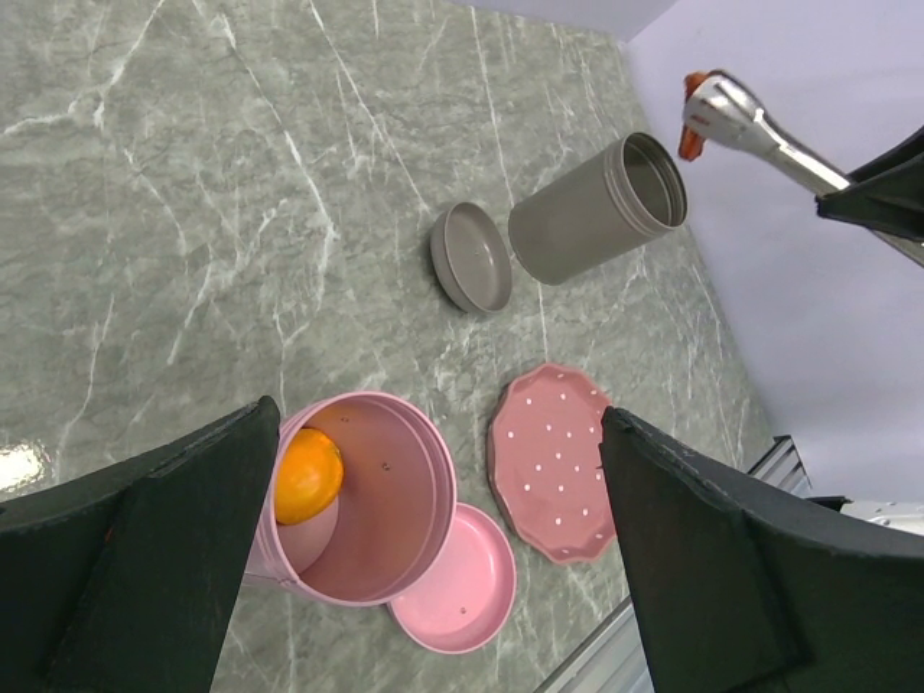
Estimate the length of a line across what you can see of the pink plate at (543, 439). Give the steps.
Real size ≈ 19.0 cm
Edge pixels: (546, 364), (553, 560)
Apparent size = √((553 − 546)² + (560 − 364)²) = 196 px
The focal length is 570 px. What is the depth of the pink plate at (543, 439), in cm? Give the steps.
Depth = focal length × real size / apparent size = 570 × 19.0 / 196 = 55.3 cm
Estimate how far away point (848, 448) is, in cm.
86.3
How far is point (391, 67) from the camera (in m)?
0.58
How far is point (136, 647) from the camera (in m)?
0.09
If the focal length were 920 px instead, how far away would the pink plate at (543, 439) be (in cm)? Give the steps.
Depth = focal length × real size / apparent size = 920 × 19.0 / 196 = 89.2 cm
